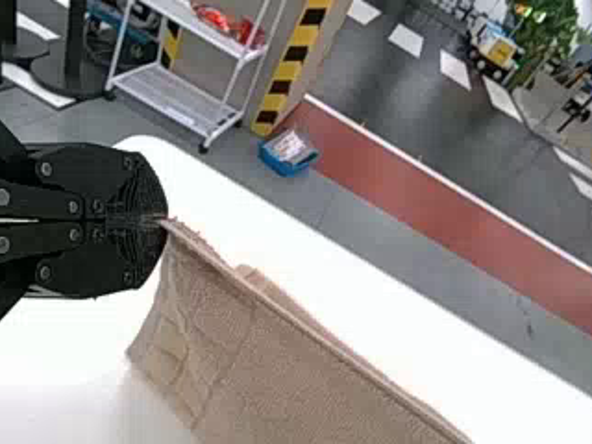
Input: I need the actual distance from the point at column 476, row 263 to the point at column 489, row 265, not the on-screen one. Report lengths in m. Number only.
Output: 0.11
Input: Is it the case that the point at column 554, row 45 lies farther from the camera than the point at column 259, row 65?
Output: Yes.
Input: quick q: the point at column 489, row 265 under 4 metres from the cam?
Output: Yes.
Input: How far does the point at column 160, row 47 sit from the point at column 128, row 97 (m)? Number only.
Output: 0.38
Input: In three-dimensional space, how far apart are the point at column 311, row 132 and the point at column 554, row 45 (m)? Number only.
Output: 7.15
